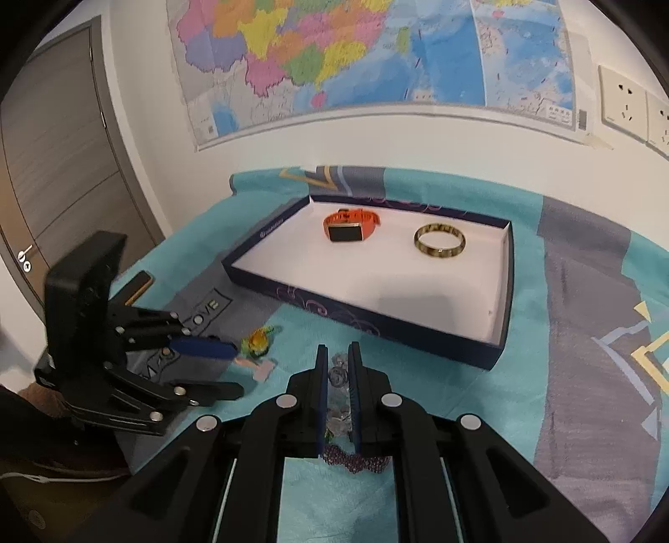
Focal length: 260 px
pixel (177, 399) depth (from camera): 13.2 cm
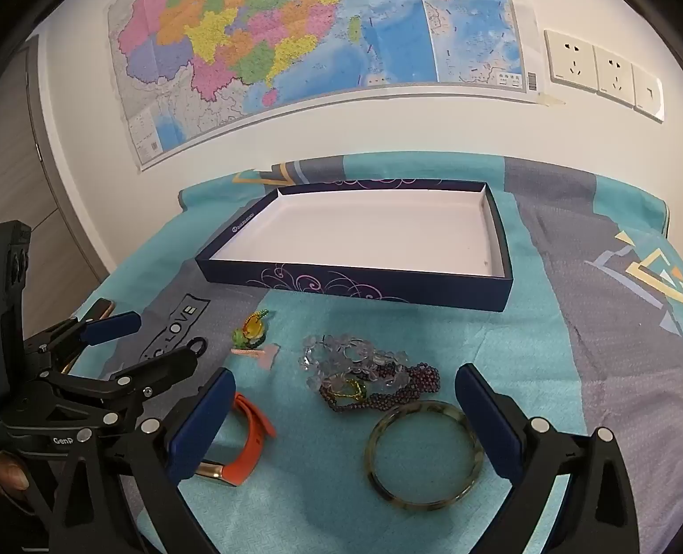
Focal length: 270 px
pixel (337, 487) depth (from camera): 10.8 cm
